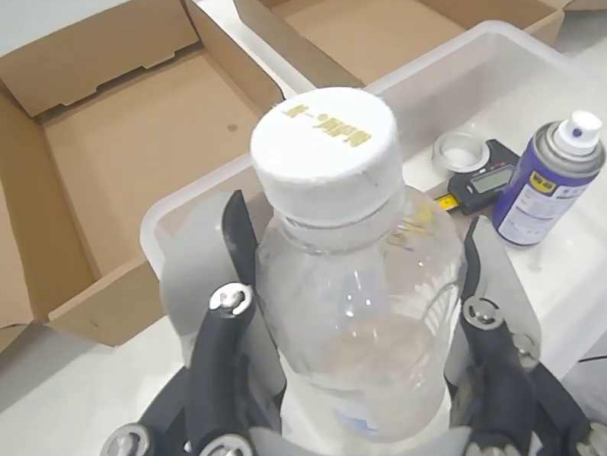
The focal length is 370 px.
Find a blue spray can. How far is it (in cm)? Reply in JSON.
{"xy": [549, 183], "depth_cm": 21.3}
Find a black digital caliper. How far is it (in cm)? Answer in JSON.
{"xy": [489, 180], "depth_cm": 29.9}
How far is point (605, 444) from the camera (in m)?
0.070
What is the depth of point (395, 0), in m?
0.480
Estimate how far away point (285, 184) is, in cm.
8.2
